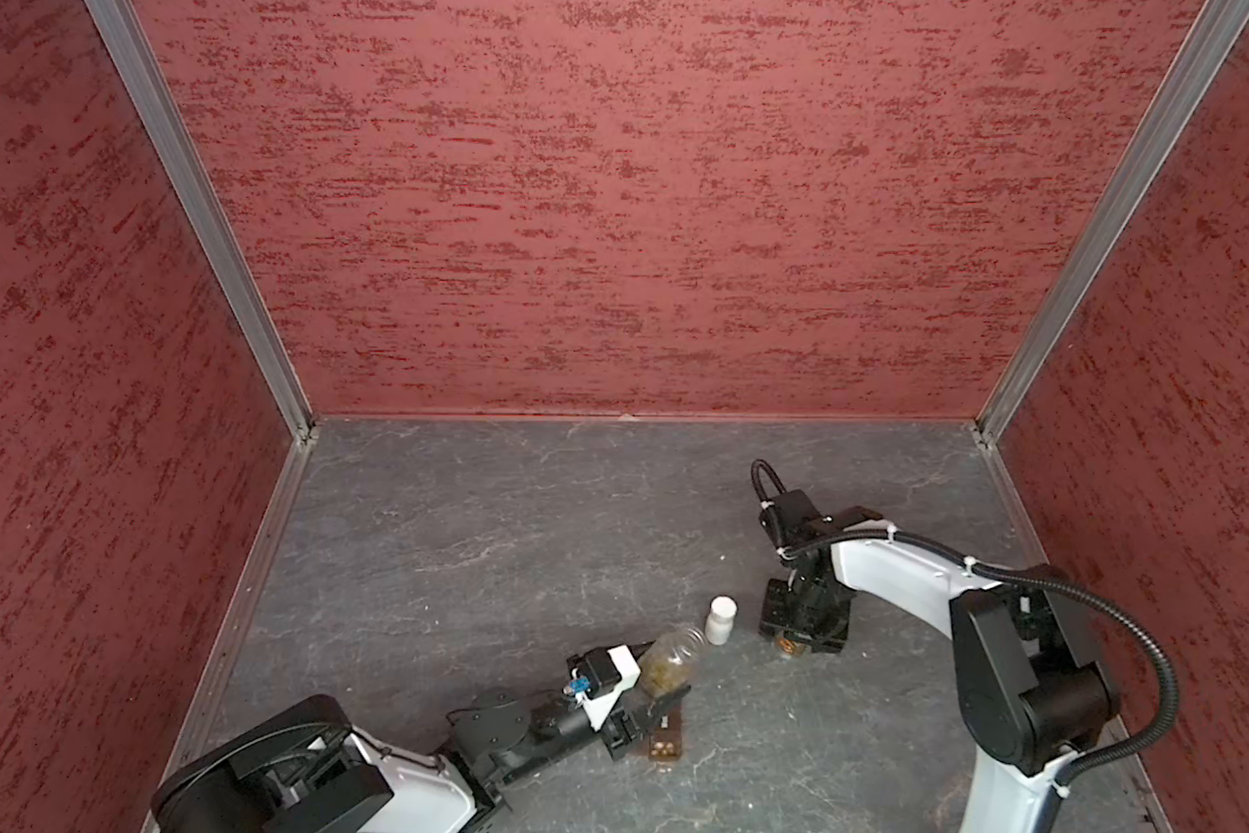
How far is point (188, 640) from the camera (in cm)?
97.1
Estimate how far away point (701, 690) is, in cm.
93.5
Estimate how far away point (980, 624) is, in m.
0.518
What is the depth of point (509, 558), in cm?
106.9
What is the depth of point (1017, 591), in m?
0.559
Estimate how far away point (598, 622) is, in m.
0.996
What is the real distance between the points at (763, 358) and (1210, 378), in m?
0.563
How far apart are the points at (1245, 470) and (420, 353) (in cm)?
108.3
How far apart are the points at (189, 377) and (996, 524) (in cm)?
117.8
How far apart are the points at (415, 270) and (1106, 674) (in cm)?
94.5
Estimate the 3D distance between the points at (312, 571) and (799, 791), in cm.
72.8
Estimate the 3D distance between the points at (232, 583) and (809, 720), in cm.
84.8
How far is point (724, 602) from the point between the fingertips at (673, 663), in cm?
20.1
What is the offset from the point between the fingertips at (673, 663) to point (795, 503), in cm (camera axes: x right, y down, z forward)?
14.5, -16.6, 7.0
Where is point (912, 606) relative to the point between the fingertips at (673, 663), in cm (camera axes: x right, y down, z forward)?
19.8, -8.0, -12.8
